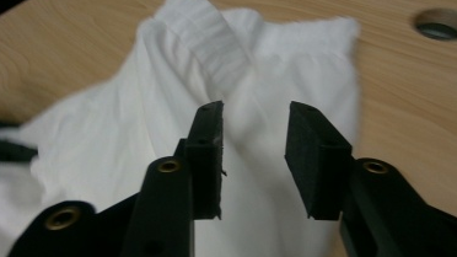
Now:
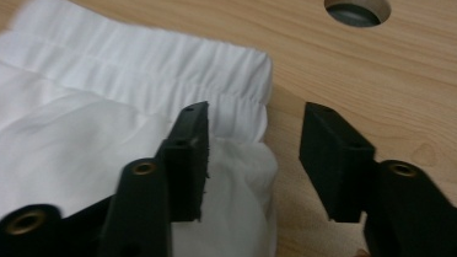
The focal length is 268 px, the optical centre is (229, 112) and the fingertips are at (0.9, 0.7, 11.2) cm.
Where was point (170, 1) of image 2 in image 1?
[281, 19]
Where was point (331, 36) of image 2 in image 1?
[417, 47]
